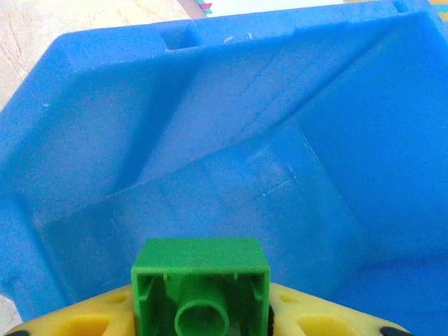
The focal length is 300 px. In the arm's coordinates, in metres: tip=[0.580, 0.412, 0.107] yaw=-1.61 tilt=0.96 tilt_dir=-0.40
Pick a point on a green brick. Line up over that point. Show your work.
Green brick: at (201, 287)
Where the gripper would land: (203, 298)
Error right in the image: about -0.010 m
Error up in the image: about 0.001 m
Image right, in the arm's axes = (cos(yaw), sin(yaw)) = (cos(-1.61), sin(-1.61)) = (-0.039, -0.999)
Image up, in the arm's axes = (-sin(yaw), cos(yaw)) = (0.999, -0.039)
Move = error right * image right + error up * image up = -0.010 * (-0.039, -0.999) + 0.001 * (0.999, -0.039) = (0.001, 0.010) m
Goal = tip + move = (0.580, 0.412) + (0.001, 0.010) = (0.581, 0.422) m
Distance to move = sqrt(0.001^2 + 0.010^2) = 0.010 m
Lined up before the move (within 0.02 m)? 0.010 < 0.02, so yes
